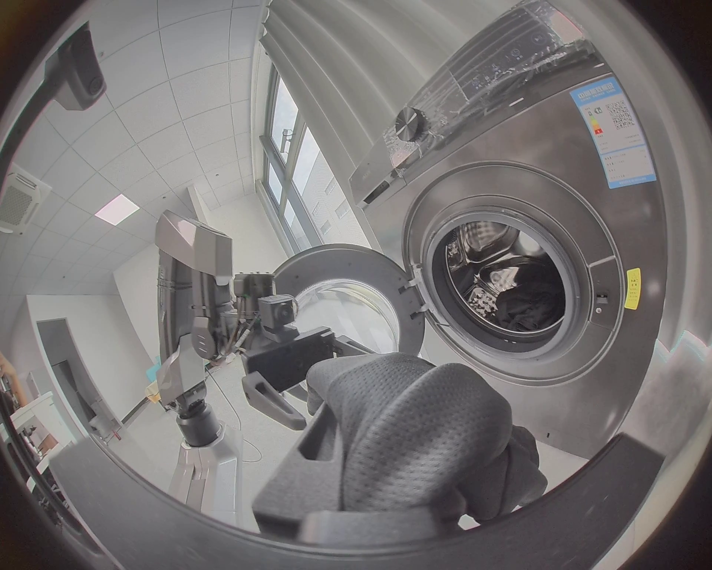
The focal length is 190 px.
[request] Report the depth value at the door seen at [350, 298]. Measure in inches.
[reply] approximately 17.8 inches
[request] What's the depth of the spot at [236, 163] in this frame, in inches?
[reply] approximately 101.0 inches
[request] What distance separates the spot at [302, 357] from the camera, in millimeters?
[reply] approximately 194 millimeters
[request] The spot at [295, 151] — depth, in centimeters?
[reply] approximately 194.2 centimeters
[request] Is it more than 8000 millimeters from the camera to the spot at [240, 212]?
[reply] no
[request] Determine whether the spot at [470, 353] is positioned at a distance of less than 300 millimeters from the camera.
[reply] no
